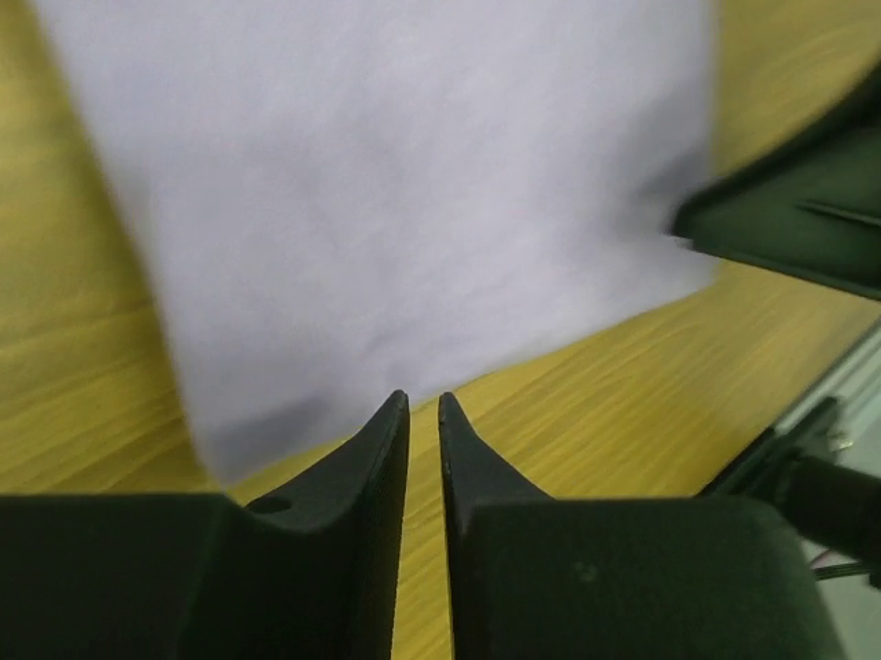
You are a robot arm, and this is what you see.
Q: Fingertips to the cloth at pixel (377, 198): how far? Answer in a sentence.
A: The distance separating the cloth at pixel (377, 198) from the fingertips is 0.072 m.
